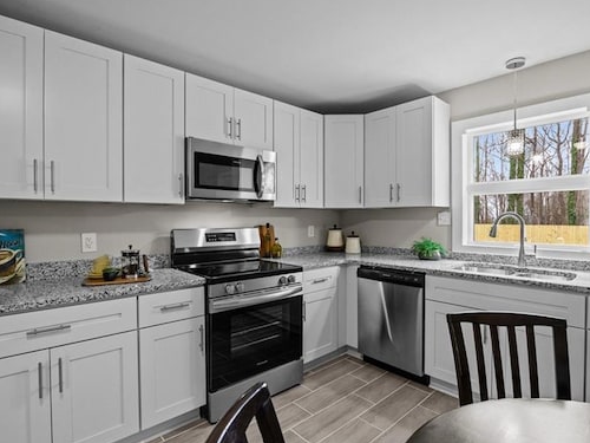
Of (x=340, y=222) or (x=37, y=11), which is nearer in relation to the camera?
(x=37, y=11)

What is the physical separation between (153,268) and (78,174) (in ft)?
2.83

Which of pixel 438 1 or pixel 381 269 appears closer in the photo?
pixel 438 1

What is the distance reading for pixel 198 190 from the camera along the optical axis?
2.44 m

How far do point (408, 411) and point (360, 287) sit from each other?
100 centimetres

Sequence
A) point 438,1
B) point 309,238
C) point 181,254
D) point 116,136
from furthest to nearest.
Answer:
point 309,238, point 181,254, point 116,136, point 438,1

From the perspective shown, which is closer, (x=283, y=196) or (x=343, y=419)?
(x=343, y=419)

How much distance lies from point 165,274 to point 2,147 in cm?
108

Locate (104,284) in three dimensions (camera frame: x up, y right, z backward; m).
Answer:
(-0.34, -1.05, -1.91)

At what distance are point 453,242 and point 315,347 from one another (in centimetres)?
152

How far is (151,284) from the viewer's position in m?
1.95

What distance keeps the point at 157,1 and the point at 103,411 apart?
2135mm

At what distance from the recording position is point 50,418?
5.28ft

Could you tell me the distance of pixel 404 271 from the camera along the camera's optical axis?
8.71ft

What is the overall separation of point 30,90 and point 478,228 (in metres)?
3.28

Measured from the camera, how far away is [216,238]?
111 inches

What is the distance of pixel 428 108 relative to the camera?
2.87 meters

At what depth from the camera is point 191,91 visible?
2.44m

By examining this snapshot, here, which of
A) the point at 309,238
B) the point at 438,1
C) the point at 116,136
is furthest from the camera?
the point at 309,238

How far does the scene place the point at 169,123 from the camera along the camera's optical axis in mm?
2342

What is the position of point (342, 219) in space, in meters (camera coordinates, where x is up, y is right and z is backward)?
(0.03, 0.56, -3.97)

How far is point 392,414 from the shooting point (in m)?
2.20

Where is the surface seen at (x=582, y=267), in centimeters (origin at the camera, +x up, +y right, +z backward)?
(-32, 199, -235)
